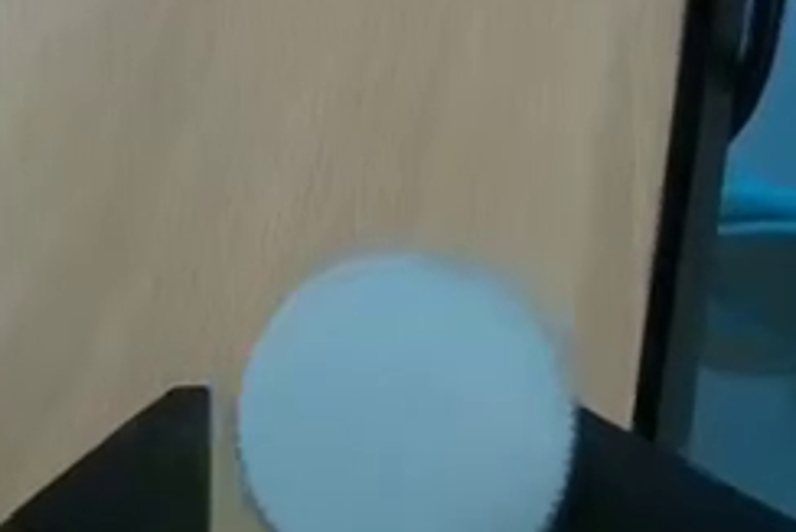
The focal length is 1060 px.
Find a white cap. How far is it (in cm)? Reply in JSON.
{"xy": [402, 422], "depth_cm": 8.5}
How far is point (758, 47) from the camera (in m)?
0.196
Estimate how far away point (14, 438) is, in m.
0.143
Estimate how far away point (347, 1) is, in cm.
15.6
